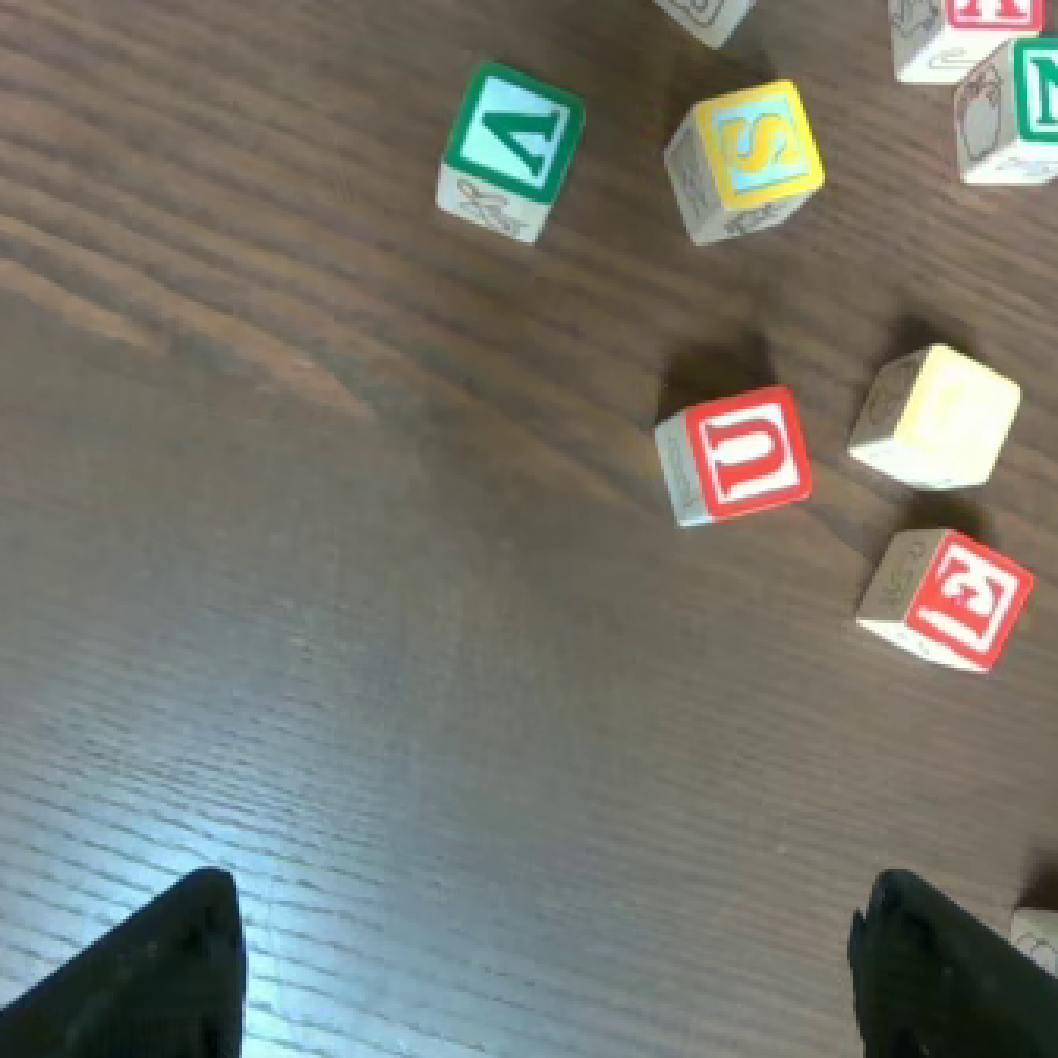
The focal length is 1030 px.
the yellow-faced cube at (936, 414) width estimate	4 cm.
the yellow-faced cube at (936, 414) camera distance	27 cm.
